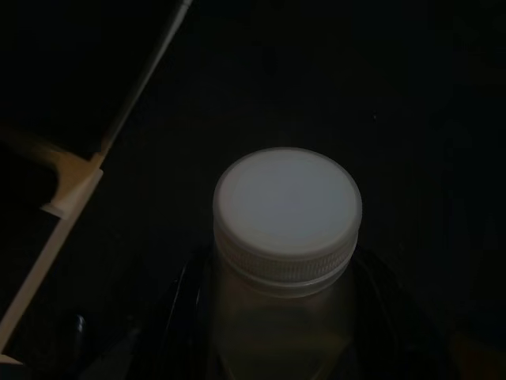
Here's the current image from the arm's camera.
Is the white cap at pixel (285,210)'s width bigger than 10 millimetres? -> Yes.
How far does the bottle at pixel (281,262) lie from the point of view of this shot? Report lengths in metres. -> Approx. 0.063 metres.
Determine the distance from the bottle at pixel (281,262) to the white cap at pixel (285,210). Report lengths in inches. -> Approx. 0.5 inches.
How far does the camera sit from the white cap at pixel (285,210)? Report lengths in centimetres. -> Approx. 7.1 centimetres.
